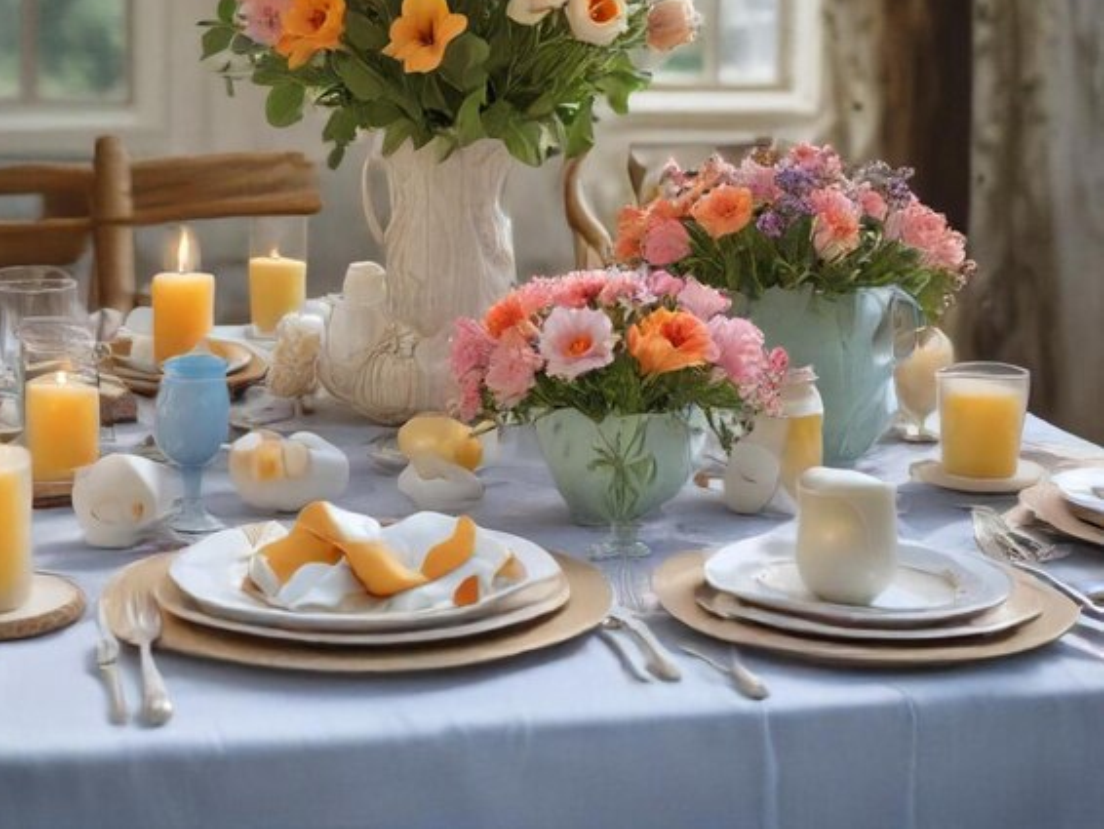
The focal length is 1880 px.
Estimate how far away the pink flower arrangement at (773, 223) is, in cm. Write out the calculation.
Endpoints: (618, 220), (972, 263)
Actual span ~ 30.8 cm
Span in the image = sqrt((972 - 618)**2 + (263 - 220)**2) = 357 px
Depth = focal length * actual span / span in the image = 1880 * 30.8 / 357 = 162.2 cm
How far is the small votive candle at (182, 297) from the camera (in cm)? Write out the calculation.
Endpoints: (182, 229), (182, 355)
Actual span ~ 13.1 cm
Span in the image = 355 - 229 = 126 px
Depth = focal length * actual span / span in the image = 1880 * 13.1 / 126 = 195.5 cm
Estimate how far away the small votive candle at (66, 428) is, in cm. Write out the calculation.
Endpoints: (61, 371), (61, 482)
Actual span ~ 9.2 cm
Span in the image = 482 - 371 = 111 px
Depth = focal length * actual span / span in the image = 1880 * 9.2 / 111 = 155.8 cm
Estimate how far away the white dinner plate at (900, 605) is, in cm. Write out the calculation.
Endpoints: (707, 557), (1006, 599)
Actual span ~ 19.9 cm
Span in the image = sqrt((1006 - 707)**2 + (599 - 557)**2) = 302 px
Depth = focal length * actual span / span in the image = 1880 * 19.9 / 302 = 123.9 cm
